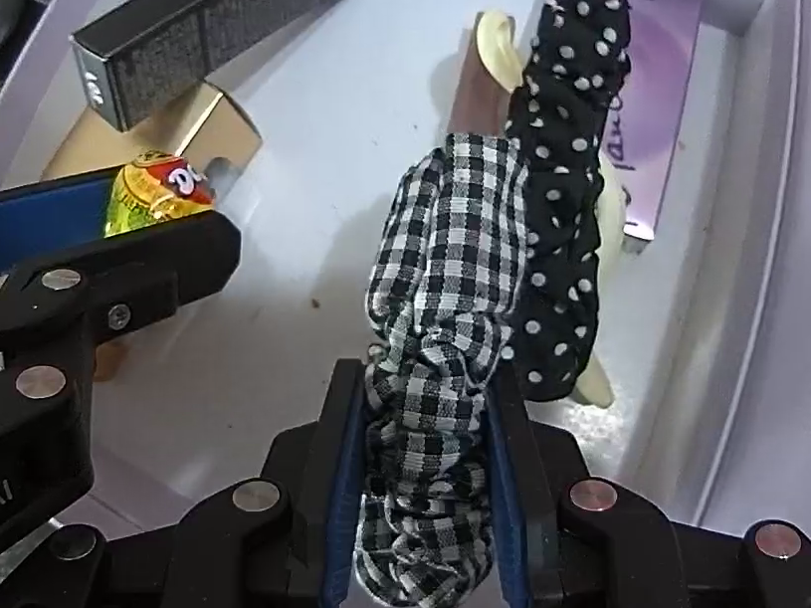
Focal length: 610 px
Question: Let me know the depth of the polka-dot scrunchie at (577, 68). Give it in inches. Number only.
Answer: 5.2

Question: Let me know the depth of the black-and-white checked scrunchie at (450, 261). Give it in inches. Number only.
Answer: 4.4

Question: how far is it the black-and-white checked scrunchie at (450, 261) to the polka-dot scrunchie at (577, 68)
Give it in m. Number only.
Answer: 0.054

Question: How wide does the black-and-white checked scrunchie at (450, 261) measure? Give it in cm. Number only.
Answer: 2.3

